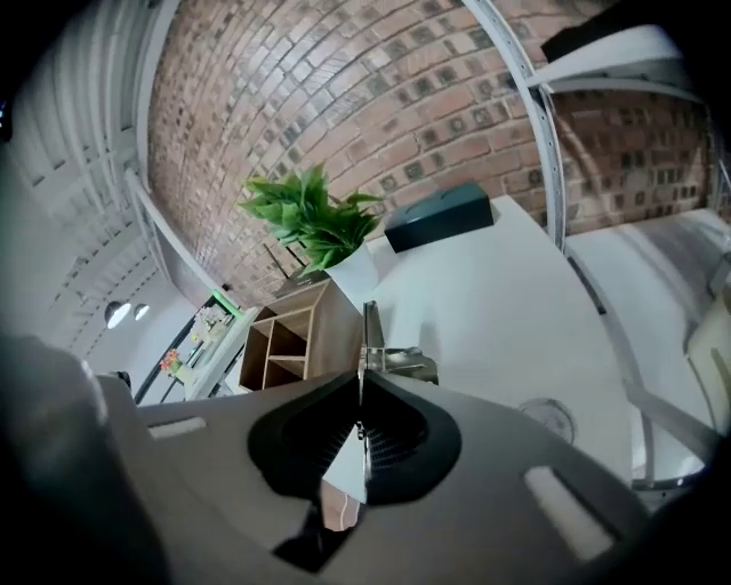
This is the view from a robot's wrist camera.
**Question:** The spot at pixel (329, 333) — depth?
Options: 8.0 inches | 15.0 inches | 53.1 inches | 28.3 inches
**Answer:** 8.0 inches

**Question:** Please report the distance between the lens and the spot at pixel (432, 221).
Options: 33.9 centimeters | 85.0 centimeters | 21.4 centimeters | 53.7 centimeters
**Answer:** 33.9 centimeters

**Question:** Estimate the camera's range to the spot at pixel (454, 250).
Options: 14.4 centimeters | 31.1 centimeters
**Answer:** 31.1 centimeters

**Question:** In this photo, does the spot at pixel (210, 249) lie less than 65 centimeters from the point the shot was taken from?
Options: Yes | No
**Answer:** No

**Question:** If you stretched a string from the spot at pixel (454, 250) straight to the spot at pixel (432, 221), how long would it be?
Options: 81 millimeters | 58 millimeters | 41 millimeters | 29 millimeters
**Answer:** 81 millimeters

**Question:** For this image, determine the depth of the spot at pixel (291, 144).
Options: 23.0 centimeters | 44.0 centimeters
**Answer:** 44.0 centimeters

